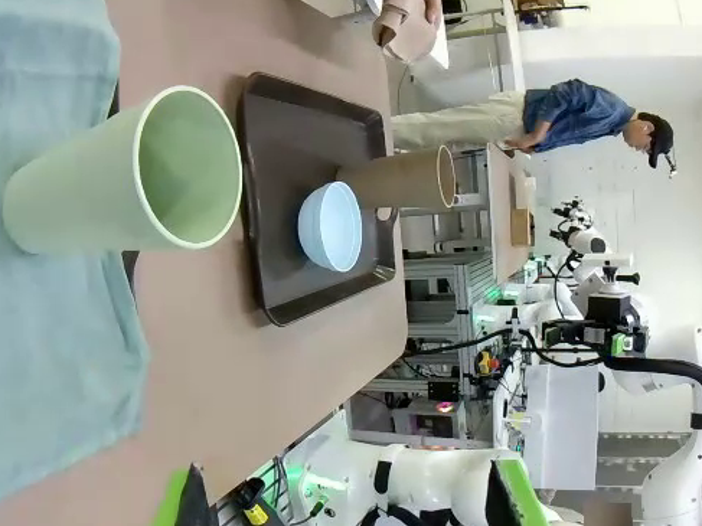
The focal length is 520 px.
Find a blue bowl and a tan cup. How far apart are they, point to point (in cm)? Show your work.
Blue bowl: pixel (332, 225), depth: about 62.6 cm
Tan cup: pixel (397, 179), depth: about 68.9 cm
Gap across the image: about 11.1 cm
Depth gap = 68.9 - 62.6 = 6.3 cm
Total distance = sqrt(gap across the image^2 + depth gap^2) = sqrt(11.1^2 + 6.3^2) = 12.8 cm
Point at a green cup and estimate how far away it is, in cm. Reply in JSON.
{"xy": [124, 172], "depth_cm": 22.0}
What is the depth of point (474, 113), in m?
2.34
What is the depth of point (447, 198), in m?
0.73
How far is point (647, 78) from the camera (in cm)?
350.4
